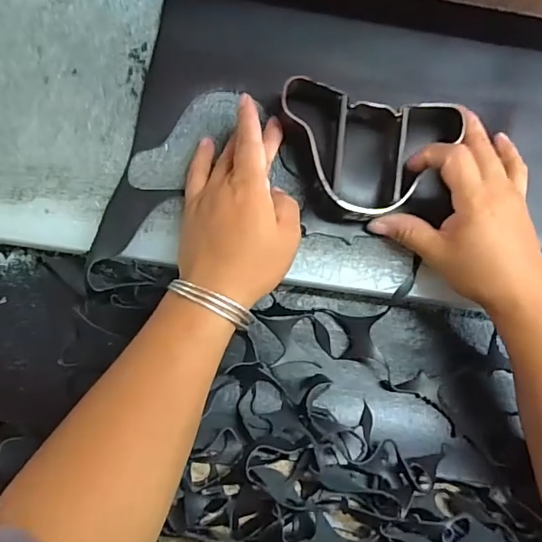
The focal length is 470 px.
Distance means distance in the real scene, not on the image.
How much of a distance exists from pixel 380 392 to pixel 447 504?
9.8cm

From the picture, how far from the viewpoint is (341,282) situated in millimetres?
376

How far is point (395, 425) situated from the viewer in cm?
39.1

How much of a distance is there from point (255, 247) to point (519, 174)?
219 mm

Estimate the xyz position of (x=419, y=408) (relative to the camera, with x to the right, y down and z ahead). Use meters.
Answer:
(0.125, 0.116, 0.400)

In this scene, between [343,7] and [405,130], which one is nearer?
[405,130]

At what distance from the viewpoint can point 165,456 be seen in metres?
0.291

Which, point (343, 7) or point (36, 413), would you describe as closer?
point (36, 413)

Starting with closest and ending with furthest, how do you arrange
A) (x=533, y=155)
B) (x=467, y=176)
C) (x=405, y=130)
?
(x=467, y=176) < (x=405, y=130) < (x=533, y=155)

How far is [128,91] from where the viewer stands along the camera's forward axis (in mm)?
377

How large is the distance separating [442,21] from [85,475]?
448mm

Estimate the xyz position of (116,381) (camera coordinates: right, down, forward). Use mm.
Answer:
(-98, 70, 299)

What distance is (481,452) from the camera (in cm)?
38.8

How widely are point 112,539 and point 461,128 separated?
14.30 inches

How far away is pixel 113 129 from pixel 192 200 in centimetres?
9.1

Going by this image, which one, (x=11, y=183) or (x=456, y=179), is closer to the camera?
(x=456, y=179)

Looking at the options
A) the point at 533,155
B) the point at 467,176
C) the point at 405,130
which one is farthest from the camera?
the point at 533,155

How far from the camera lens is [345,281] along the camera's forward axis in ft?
1.233

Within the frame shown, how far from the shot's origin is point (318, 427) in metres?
0.376

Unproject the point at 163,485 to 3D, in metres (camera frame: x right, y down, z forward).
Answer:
(-0.067, 0.133, 0.294)

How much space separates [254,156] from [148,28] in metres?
0.160

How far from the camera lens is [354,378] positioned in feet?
1.311

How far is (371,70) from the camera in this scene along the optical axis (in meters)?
0.408
